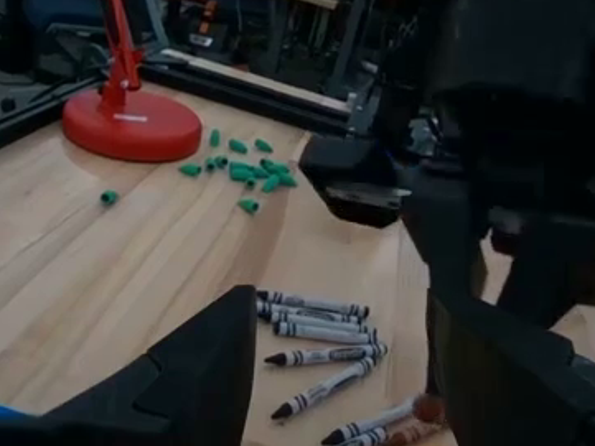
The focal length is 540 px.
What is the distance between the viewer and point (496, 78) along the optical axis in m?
0.164

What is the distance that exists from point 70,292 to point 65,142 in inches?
9.29

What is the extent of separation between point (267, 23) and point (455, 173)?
2944mm

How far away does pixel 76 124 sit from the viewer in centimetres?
54.4

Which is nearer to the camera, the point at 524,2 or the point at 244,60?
the point at 524,2

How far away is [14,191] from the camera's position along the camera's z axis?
1.480ft

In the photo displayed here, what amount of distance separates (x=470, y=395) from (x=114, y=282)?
1.112ft

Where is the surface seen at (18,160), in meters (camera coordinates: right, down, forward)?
(-0.258, -0.058, 0.494)

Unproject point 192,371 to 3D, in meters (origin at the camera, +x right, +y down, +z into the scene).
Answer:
(-0.013, 0.019, 0.069)

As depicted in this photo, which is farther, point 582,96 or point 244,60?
point 244,60

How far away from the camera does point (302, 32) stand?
315.1 cm

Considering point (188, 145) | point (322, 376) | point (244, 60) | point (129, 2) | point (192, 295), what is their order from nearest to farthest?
point (322, 376) → point (192, 295) → point (188, 145) → point (129, 2) → point (244, 60)

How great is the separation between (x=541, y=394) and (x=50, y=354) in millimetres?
312

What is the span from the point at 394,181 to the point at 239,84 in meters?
0.602

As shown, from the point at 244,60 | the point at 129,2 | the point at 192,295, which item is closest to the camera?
the point at 192,295

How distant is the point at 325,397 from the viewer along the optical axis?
342 millimetres

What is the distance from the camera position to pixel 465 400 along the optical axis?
3.46 inches

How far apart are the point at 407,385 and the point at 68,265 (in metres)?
0.257

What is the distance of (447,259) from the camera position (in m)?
0.200

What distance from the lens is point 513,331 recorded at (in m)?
0.081

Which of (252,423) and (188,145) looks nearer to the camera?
(252,423)

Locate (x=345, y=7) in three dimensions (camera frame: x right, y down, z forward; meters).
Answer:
(0.237, -1.068, 2.627)

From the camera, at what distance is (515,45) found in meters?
0.162
